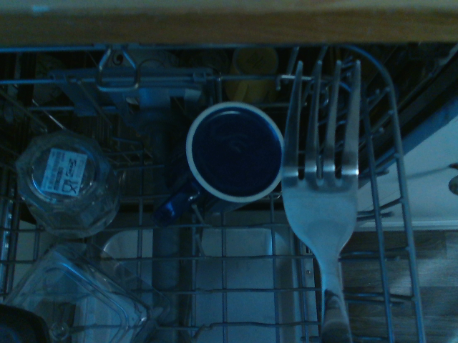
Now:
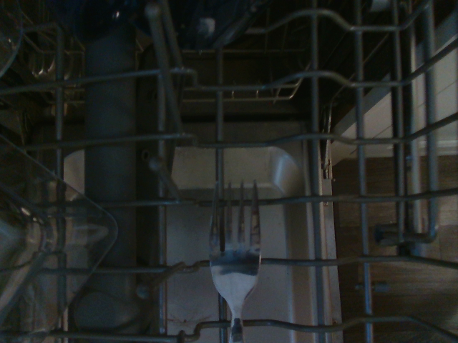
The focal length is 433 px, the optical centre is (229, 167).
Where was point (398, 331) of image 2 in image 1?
out of view
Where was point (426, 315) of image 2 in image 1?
out of view
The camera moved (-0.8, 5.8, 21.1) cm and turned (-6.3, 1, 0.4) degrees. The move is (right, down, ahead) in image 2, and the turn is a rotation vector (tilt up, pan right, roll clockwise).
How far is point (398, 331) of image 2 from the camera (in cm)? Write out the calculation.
In image 1: out of view, so can't triangulate
Depth by eye ≈ 95.6 cm
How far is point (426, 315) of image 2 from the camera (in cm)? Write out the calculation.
In image 1: out of view, so can't triangulate
Depth by eye ≈ 96.1 cm
